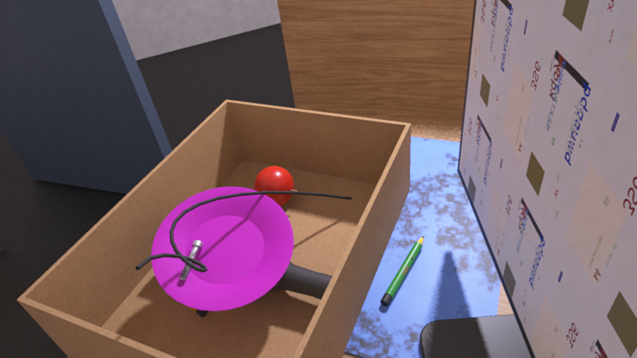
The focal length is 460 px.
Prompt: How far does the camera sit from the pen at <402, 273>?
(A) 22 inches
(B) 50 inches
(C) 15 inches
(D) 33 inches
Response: (A)

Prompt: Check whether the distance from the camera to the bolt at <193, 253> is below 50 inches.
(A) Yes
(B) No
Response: (A)

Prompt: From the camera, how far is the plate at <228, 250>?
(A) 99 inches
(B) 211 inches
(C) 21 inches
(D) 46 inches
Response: (C)

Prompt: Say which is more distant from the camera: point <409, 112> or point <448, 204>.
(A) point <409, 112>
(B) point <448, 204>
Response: (A)

